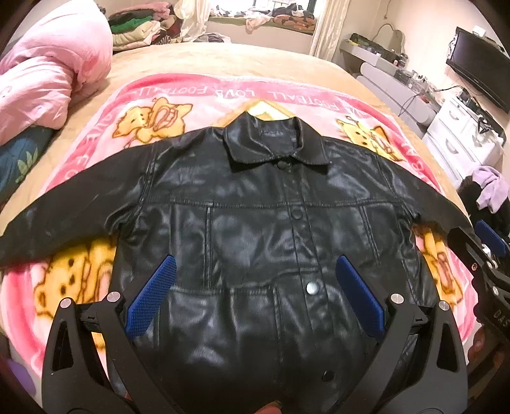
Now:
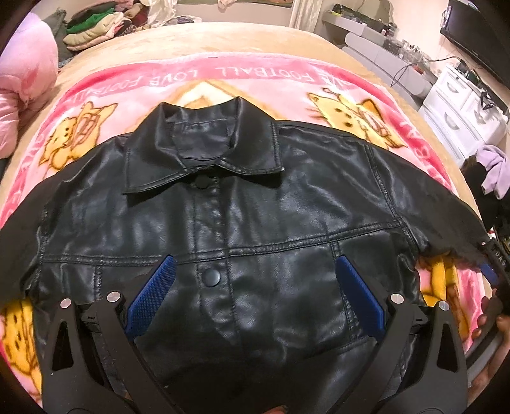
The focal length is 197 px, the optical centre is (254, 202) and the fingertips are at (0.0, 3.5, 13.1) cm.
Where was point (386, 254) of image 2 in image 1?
[392, 218]
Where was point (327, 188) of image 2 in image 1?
[354, 177]
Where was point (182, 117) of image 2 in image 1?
[256, 124]
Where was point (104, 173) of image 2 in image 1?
[205, 149]
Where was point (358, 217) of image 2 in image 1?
[373, 194]
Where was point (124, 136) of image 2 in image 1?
[218, 128]
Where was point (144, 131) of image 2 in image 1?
[237, 127]
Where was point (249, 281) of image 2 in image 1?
[316, 220]
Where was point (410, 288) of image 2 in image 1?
[409, 239]
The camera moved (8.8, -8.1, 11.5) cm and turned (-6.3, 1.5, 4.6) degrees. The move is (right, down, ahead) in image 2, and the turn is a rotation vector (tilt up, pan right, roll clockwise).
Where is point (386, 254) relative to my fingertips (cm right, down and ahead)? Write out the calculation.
In image 1: (392, 218)
Lens distortion: too large to triangulate
Depth by eye ≈ 17.3 cm
Right of the camera ≈ 14.4 cm
Down from the camera ≈ 5.7 cm
From the fingertips = (right, down, depth) − fingertips = (14.4, 5.7, 17.3) − (0.0, 3.5, 13.1) = (14.4, 2.2, 4.2) cm
Between the fingers? no
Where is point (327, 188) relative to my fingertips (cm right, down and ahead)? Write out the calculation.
In image 1: (354, 177)
Lens distortion: too large to triangulate
Depth by eye ≈ 21.2 cm
Right of the camera ≈ 8.3 cm
Down from the camera ≈ -1.6 cm
From the fingertips = (right, down, depth) − fingertips = (8.3, -1.6, 21.2) − (0.0, 3.5, 13.1) = (8.3, -5.1, 8.1) cm
Between the fingers? no
